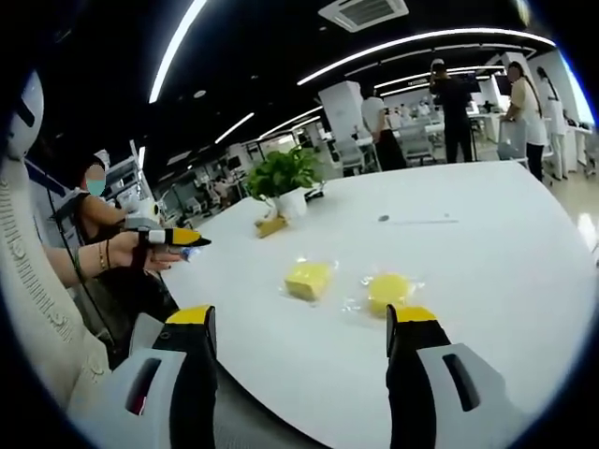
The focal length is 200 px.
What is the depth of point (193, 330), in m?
0.07
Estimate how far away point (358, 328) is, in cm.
29.9
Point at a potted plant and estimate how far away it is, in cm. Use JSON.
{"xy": [285, 173], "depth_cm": 84.0}
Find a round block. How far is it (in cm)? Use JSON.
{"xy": [388, 291], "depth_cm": 30.5}
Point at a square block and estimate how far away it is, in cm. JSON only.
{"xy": [310, 280], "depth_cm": 41.7}
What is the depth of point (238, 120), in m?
4.93
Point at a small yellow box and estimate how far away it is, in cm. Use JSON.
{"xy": [272, 225], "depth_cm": 85.6}
